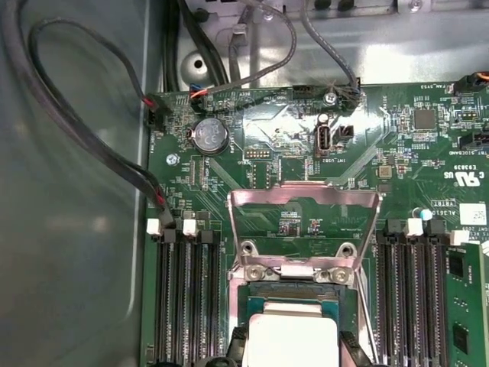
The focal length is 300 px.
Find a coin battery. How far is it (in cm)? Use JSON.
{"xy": [210, 135], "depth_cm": 17.2}
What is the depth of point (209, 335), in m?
0.171
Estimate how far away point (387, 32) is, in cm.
17.5
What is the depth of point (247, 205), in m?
0.173
